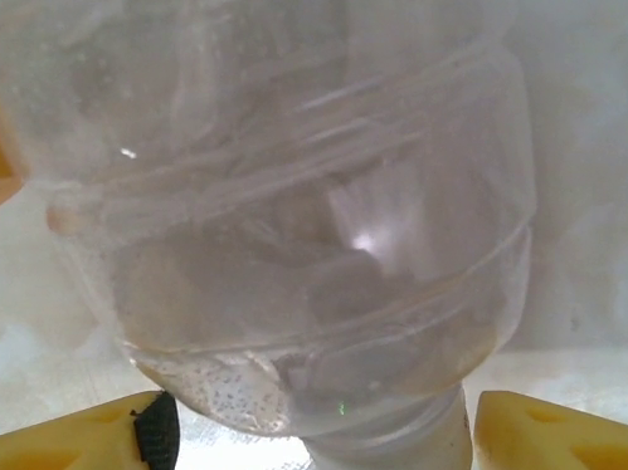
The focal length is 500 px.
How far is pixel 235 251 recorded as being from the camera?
0.091 m

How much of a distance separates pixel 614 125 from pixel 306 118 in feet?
0.206

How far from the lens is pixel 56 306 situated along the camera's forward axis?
107mm

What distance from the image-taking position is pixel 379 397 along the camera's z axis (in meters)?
0.078

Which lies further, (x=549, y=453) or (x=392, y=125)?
(x=392, y=125)

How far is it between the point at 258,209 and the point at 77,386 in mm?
60

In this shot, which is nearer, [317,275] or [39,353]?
[317,275]

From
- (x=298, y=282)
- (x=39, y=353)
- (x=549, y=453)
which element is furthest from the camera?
(x=39, y=353)

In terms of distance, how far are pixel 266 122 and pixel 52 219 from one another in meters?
0.049

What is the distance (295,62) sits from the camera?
92mm

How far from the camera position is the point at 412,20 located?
0.092 meters

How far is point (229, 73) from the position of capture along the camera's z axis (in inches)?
3.67

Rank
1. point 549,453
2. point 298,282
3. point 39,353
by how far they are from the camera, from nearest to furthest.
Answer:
point 549,453 < point 298,282 < point 39,353

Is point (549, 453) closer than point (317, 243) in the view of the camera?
Yes

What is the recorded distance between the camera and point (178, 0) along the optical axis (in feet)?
0.305

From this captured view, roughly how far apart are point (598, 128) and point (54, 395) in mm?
130

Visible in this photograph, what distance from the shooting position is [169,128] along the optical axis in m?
0.096

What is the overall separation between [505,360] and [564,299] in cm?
1.8

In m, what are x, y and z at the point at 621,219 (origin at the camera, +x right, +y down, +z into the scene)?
(0.065, -0.003, 0.102)

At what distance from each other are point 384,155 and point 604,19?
0.052 meters

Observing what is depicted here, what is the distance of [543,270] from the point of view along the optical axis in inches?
4.10

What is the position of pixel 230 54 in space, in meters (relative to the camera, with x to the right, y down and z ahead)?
(-0.016, -0.034, 0.093)

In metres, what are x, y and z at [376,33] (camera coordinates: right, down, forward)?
(0.012, -0.038, 0.092)
